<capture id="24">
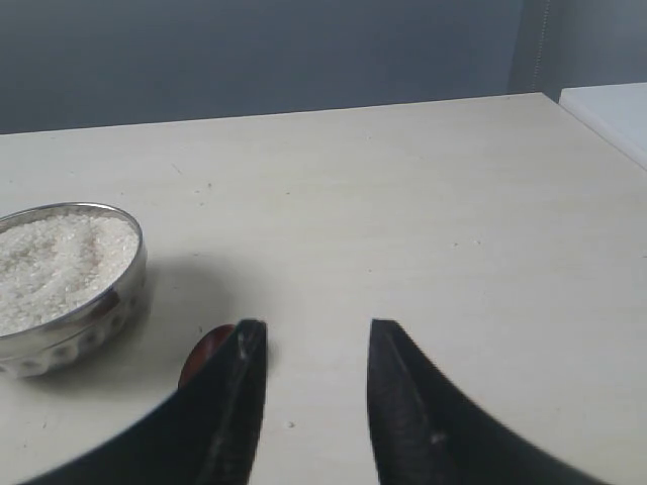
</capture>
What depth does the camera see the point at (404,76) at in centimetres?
Around 93.3 centimeters.
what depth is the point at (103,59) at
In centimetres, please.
Depth: 81.9 centimeters.
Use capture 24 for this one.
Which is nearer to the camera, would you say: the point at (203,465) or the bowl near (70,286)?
It's the point at (203,465).
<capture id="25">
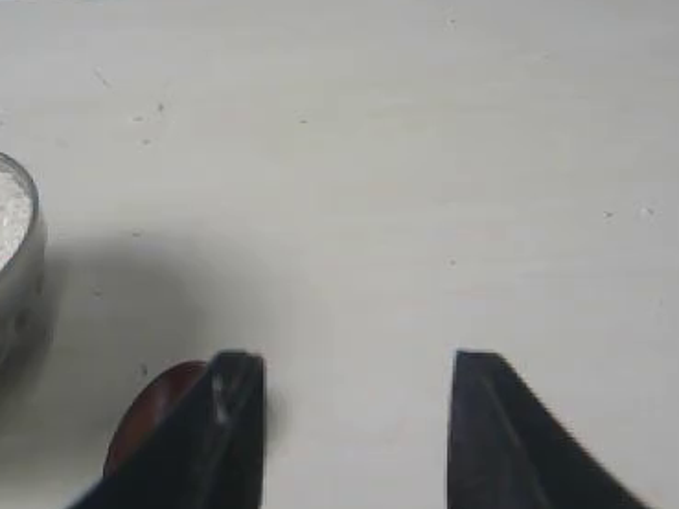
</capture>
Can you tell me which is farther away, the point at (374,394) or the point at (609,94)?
the point at (609,94)
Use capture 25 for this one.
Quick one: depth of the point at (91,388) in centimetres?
35.9 centimeters.
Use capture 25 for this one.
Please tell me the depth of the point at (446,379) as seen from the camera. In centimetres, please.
Roughly 35.1 centimeters from the viewpoint.
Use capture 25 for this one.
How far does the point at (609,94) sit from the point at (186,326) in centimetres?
They're about 27.5 centimeters apart.
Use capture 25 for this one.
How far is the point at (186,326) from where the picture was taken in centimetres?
38.1 centimeters, roughly.
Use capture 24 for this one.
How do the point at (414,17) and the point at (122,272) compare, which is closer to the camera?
The point at (122,272) is nearer.
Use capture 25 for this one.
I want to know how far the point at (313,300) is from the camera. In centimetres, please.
That's 38.8 centimeters.
